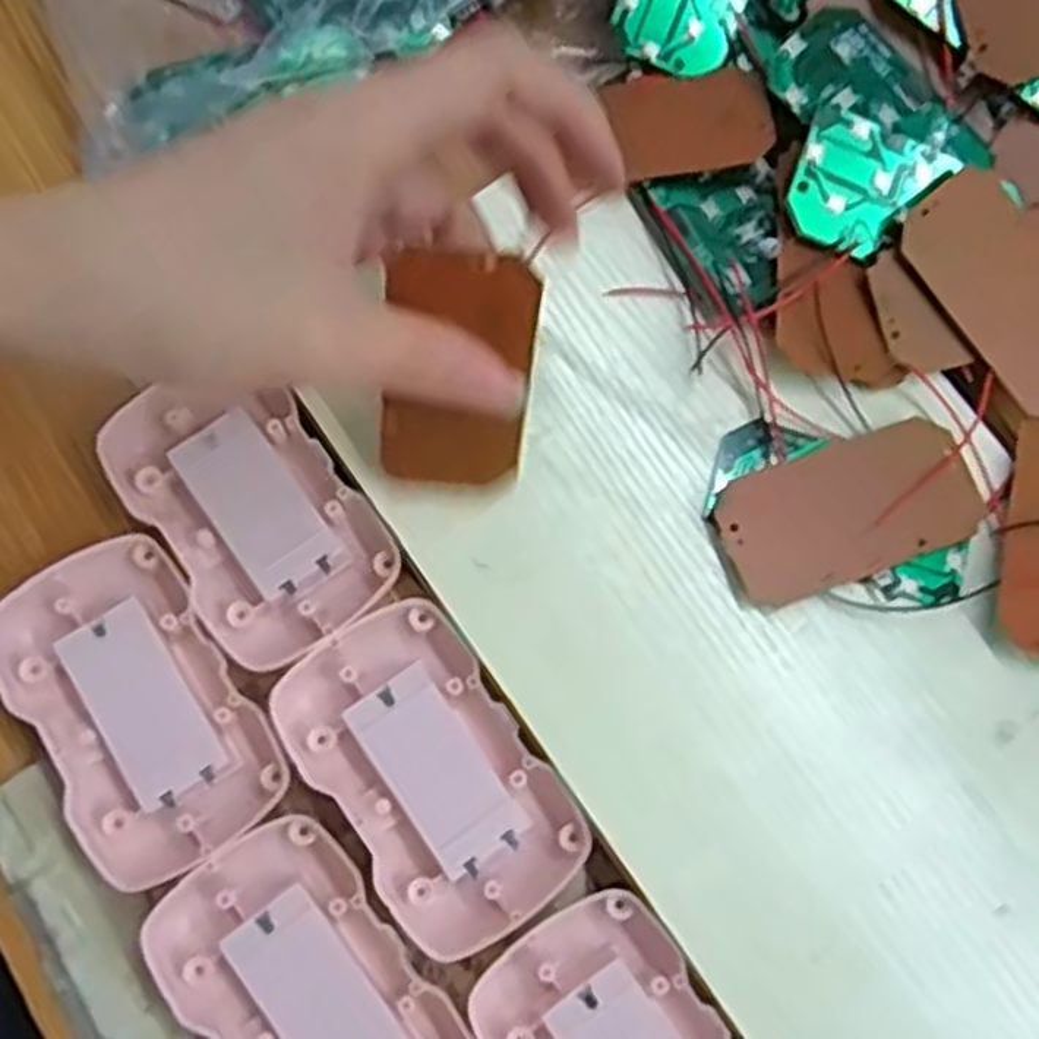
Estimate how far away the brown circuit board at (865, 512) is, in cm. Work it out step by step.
Edges: (723, 557), (967, 465)
Physical span ≈ 7.3 cm
Span in pixels = √((967 − 723)² + (557 − 465)²) = 261 px
Focal length ≈ 1080 px
Depth = focal length × physical span / span in pixels = 1080 × 7.3 / 261 = 30.2 cm
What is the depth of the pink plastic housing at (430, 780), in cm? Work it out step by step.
Edges: (331, 636), (526, 924)
Physical span ≈ 9.4 cm
Span in pixels = √((526 − 331)² + (924 − 636)²) = 348 px
Depth = focal length × physical span / span in pixels = 1080 × 9.4 / 348 = 29.2 cm
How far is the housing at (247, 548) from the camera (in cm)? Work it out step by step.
Edges: (154, 387), (327, 637)
Physical span ≈ 8.7 cm
Span in pixels = √((327 − 154)² + (637 − 387)²) = 304 px
Depth = focal length × physical span / span in pixels = 1080 × 8.7 / 304 = 30.9 cm
